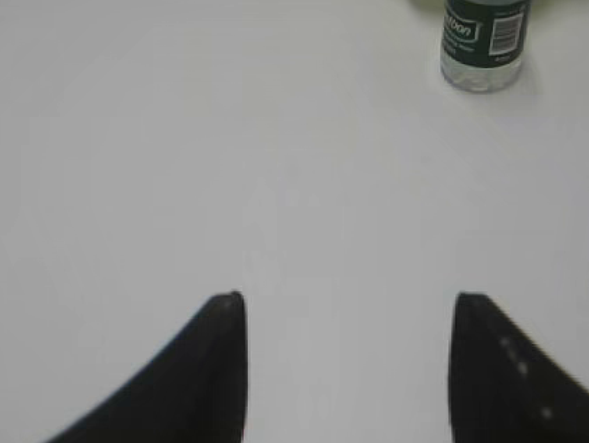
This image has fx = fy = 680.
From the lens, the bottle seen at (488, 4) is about 42.0 centimeters away.
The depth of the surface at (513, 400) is 8.5 centimeters.
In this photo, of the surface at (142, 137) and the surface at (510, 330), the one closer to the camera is the surface at (510, 330).
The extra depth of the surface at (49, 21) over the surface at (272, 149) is 10.8 centimeters.
